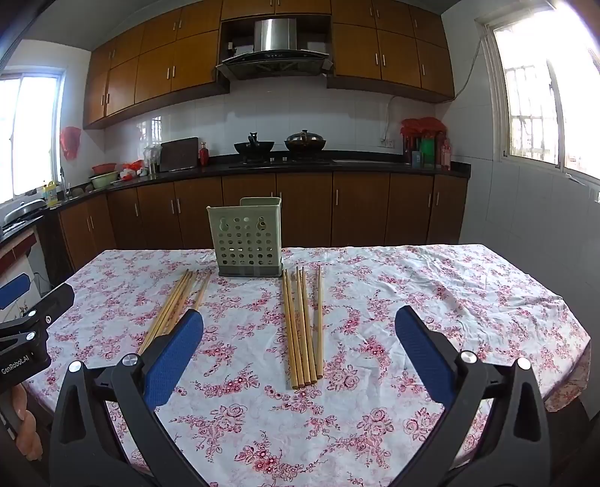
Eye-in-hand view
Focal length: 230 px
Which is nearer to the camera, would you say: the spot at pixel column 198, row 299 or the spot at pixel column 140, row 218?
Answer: The nearer one is the spot at pixel column 198, row 299.
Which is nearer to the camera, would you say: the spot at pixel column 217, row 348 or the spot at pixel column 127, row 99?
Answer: The nearer one is the spot at pixel column 217, row 348.
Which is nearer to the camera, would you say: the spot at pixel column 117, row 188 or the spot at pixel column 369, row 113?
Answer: The nearer one is the spot at pixel column 117, row 188.
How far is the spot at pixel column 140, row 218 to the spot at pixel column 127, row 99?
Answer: The distance is about 1.16 m.
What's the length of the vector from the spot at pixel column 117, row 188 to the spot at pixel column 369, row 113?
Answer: My estimate is 2.36 m.
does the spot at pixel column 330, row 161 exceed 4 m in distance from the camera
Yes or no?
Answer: No.
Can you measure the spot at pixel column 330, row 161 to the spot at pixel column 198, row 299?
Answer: Looks like 1.63 m.
